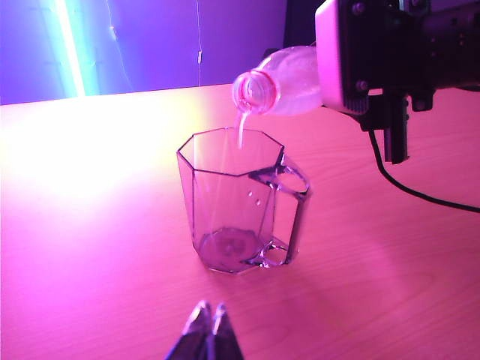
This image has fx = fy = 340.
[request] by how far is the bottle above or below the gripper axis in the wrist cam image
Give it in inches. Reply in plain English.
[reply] In the end effector frame, the vertical misalignment between the approach axis and the bottle is 0.7 inches up.
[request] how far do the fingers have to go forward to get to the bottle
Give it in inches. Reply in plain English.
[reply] Along the tool axis, the bottle sits beyond the tool tip by 7.7 inches.
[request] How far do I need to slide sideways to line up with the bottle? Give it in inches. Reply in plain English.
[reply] The left/right displacement of the bottle relative to the tool tip is 1.4 inches right.
